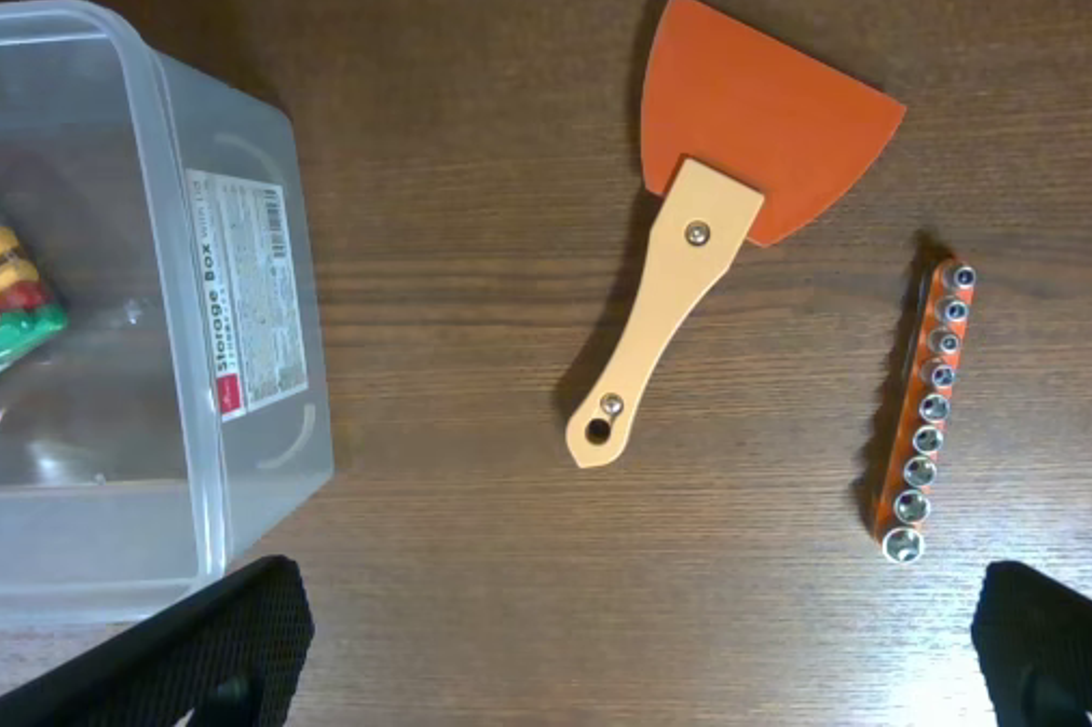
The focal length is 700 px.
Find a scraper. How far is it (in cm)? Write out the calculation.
Pixel: (767, 130)
Opposite edges: (581, 467), (791, 48)
Apparent size = √((791 - 581)² + (467 - 48)²) = 469 px
Physical size ≈ 18.3 cm
Depth = focal length × physical size / apparent size = 700 × 18.3 / 469 = 27.3 cm
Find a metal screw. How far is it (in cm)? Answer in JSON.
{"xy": [695, 231], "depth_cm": 27.5}
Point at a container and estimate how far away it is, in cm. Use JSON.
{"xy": [139, 445], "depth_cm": 31.8}
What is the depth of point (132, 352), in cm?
31.3
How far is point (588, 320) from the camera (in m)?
0.29
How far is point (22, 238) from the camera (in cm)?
31.1
